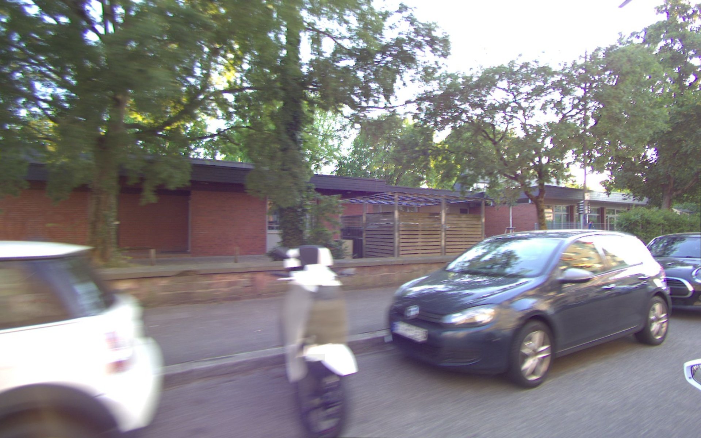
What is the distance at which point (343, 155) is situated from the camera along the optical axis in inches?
2018

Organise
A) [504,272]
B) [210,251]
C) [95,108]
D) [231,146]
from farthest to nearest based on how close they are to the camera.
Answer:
1. [210,251]
2. [231,146]
3. [95,108]
4. [504,272]

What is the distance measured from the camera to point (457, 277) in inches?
158

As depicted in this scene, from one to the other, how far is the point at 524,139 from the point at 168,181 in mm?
8934

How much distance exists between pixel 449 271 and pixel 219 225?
554 inches

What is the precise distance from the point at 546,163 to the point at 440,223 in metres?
3.78

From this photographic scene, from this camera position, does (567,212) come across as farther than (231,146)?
Yes

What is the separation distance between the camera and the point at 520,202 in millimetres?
23945

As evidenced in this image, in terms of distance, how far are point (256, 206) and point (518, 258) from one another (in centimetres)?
1398

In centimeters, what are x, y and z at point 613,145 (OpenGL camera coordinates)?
(869, 243, -1201)

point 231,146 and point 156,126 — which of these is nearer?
point 156,126

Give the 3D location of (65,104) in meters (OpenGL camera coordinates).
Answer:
(-5.31, 2.08, -6.64)

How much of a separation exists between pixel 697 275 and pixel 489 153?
5297mm

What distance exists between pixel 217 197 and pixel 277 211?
6.18 m

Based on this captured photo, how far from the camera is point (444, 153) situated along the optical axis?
14.1 meters

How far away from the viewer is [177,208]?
18293 mm

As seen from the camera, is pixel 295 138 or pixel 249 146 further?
pixel 295 138

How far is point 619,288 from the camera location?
4.25 meters

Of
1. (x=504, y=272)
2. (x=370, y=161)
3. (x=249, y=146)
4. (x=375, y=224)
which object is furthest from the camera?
(x=370, y=161)

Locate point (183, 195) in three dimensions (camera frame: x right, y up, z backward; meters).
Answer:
(-8.70, 1.30, -18.45)

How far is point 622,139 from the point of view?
40.3ft

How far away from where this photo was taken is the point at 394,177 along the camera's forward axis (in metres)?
48.1

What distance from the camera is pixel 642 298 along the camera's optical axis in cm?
469
